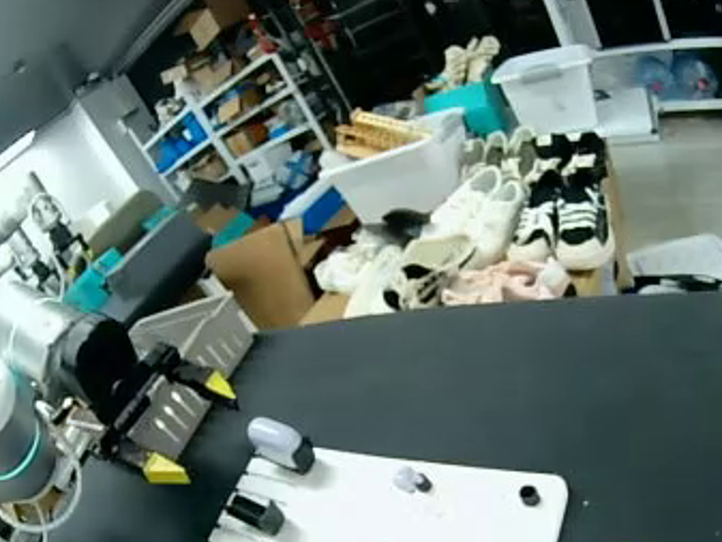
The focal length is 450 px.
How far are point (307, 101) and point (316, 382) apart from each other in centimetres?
338.5

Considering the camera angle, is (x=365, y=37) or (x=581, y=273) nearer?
(x=581, y=273)

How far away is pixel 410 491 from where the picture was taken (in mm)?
280

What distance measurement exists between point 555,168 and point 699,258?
0.735m

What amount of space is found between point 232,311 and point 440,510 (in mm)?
430

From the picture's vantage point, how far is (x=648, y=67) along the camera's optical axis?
228.4 cm

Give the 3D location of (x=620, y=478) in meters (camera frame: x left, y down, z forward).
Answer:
(-0.160, 0.123, 0.224)

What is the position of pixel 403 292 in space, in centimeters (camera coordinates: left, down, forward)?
(-8.3, 4.1, 87.6)

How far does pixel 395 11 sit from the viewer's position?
3.340 metres

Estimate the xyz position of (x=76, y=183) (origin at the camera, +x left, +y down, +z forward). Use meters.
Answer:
(3.057, -1.139, 4.146)

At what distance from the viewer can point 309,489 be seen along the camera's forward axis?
1.116 ft

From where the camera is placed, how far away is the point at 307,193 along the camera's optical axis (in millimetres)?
2538

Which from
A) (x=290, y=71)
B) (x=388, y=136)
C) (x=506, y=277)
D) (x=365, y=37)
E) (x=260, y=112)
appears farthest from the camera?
(x=260, y=112)

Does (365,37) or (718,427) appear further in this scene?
(365,37)

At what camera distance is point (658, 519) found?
18.8 cm

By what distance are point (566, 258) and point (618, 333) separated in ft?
1.557

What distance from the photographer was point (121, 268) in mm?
1365

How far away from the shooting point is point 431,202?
4.217ft

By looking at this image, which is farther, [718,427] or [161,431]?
[161,431]

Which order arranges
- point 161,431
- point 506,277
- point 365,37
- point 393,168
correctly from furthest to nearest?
point 365,37, point 393,168, point 506,277, point 161,431

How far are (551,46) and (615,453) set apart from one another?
3.465 meters

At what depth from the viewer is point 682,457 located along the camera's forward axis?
211mm

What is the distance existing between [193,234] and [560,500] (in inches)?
60.61
